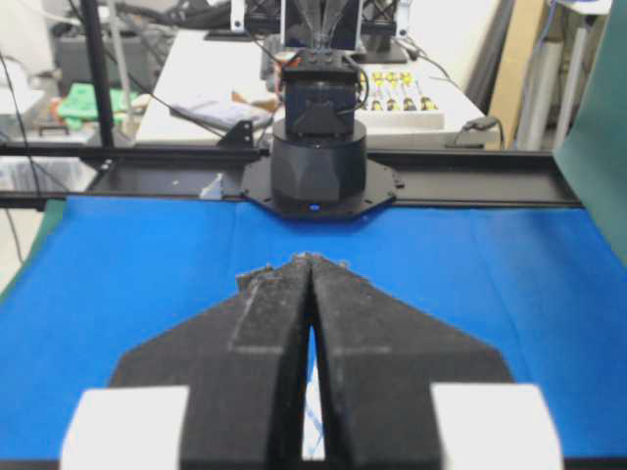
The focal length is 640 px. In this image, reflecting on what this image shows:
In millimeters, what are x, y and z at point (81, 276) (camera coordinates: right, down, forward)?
(-225, 32, 631)

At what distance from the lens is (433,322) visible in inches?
3.99

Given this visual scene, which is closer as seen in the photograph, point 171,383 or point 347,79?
point 171,383

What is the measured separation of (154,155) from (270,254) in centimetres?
30.8

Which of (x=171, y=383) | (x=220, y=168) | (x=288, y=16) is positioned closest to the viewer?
(x=171, y=383)

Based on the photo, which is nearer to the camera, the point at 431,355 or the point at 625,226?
the point at 431,355

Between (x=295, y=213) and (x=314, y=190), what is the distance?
1.60 inches

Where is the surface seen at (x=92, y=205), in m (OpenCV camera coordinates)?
(-0.257, -0.046, 0.756)

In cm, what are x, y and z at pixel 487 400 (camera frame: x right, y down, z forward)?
(2.2, 1.9, 7.7)

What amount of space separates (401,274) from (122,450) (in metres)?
0.587

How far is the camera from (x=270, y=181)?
31.06 inches

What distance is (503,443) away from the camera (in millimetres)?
77

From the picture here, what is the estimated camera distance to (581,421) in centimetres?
7.7

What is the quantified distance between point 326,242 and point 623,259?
1.058 ft

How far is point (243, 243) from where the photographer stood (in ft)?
2.280

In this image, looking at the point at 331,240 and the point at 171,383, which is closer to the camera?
the point at 171,383

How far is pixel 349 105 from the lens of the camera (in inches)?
28.12

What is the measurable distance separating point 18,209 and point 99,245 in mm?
154

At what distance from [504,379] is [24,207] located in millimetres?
783

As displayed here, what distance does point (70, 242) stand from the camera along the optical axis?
0.683 m

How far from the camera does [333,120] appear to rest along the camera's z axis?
0.724m

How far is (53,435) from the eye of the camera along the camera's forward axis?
77 millimetres

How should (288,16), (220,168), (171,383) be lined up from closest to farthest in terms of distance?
1. (171,383)
2. (288,16)
3. (220,168)
